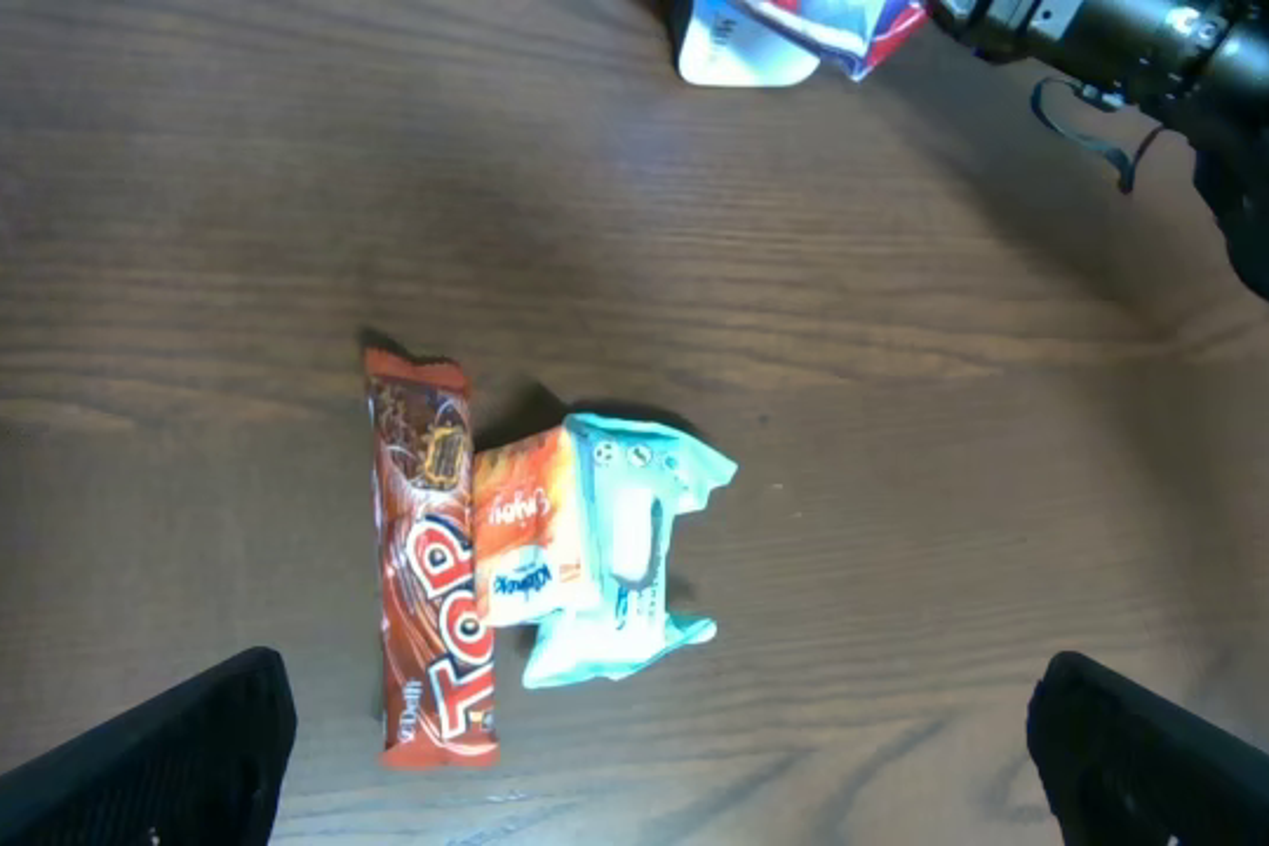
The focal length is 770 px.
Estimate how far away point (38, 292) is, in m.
0.327
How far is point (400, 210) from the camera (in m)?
0.380
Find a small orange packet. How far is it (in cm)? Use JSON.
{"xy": [534, 576], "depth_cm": 30.3}
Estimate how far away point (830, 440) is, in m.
0.412
